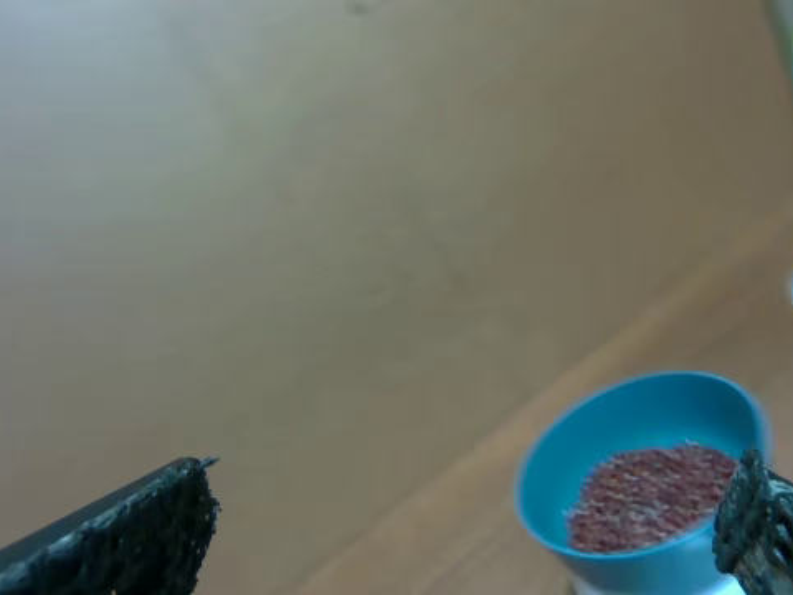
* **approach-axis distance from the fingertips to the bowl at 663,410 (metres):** 0.262
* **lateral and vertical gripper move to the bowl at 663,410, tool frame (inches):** 5.6 right and 7.3 down
